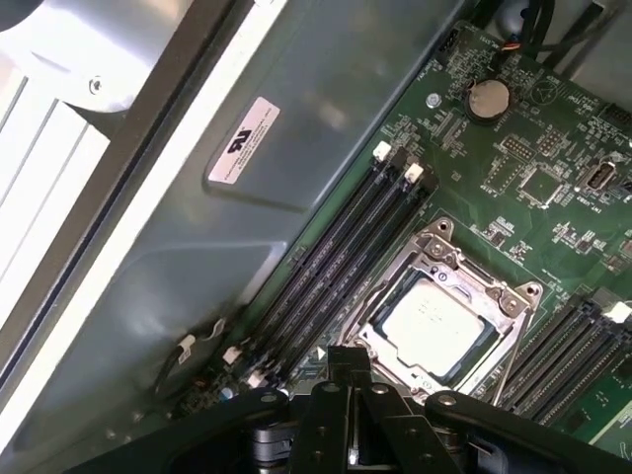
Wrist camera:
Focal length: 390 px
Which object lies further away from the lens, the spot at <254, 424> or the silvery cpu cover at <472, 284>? silvery cpu cover at <472, 284>
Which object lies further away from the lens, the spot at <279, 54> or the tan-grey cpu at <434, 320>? tan-grey cpu at <434, 320>
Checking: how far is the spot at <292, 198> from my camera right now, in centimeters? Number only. 19.2
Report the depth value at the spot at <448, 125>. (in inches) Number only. 8.3
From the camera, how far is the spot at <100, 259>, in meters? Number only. 0.093
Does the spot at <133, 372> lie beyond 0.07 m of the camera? Yep.
